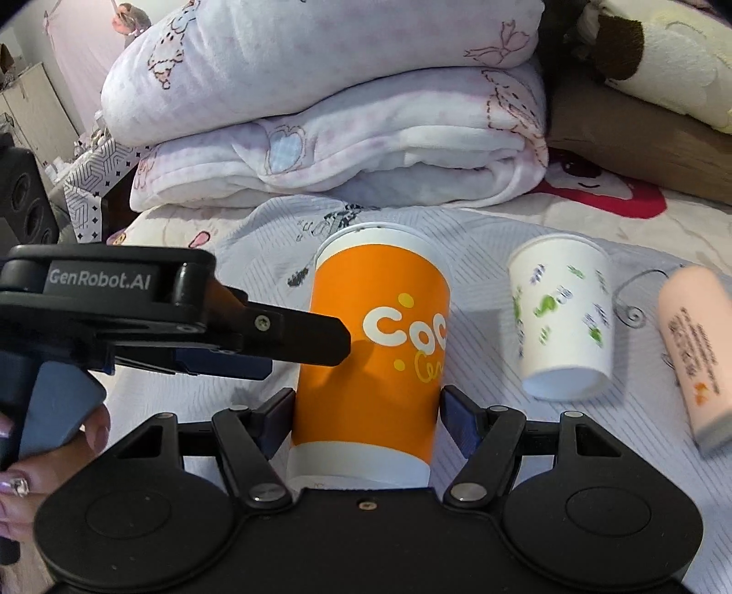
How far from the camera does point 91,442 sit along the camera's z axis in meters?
0.104

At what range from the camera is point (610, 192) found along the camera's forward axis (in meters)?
0.302

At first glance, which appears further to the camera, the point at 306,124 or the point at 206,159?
the point at 206,159

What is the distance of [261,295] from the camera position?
305 millimetres

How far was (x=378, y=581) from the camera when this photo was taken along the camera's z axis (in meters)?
0.038

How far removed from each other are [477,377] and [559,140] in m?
0.284

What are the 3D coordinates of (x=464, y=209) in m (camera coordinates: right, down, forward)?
(0.098, -0.109, 0.319)

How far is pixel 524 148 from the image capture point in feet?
0.865

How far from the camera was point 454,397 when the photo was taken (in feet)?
0.389

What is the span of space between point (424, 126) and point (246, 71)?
19.3cm

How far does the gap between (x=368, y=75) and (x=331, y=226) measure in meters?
0.161

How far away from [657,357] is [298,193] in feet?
1.280

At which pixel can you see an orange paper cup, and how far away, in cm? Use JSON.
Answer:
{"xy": [380, 347], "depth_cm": 12.5}

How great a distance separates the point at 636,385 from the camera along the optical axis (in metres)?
0.165

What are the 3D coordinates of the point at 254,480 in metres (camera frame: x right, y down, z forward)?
(-0.022, 0.033, 0.061)

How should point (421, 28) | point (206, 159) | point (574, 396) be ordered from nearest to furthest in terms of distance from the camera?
point (574, 396)
point (421, 28)
point (206, 159)

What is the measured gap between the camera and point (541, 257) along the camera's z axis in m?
0.175

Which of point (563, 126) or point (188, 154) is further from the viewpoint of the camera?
point (188, 154)

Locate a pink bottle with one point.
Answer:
(696, 352)
